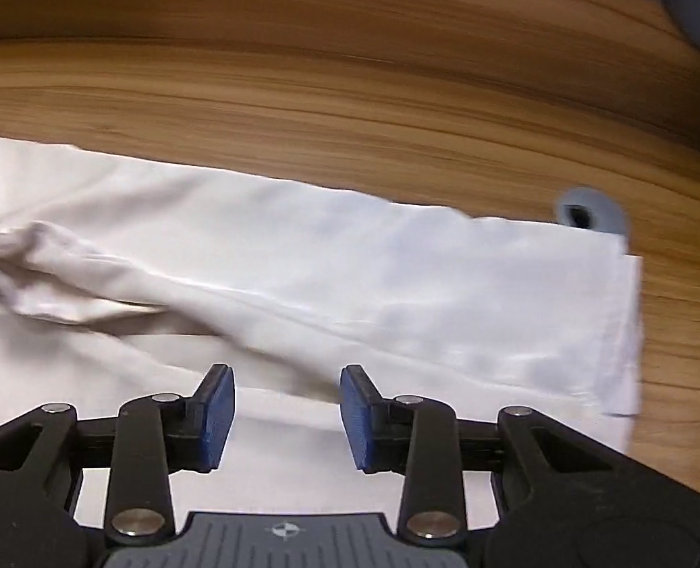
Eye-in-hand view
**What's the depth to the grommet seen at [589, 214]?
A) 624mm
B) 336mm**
B

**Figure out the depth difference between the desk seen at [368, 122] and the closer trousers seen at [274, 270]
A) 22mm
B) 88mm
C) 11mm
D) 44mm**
B

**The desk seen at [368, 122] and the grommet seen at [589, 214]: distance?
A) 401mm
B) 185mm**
B

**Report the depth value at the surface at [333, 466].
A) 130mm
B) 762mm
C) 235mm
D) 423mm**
C

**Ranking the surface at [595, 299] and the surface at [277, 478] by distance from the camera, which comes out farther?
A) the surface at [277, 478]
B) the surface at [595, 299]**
B

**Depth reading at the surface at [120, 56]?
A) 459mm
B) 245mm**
A

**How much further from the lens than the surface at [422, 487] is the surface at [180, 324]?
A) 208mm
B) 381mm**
A

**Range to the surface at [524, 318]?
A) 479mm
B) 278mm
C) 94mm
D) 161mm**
B

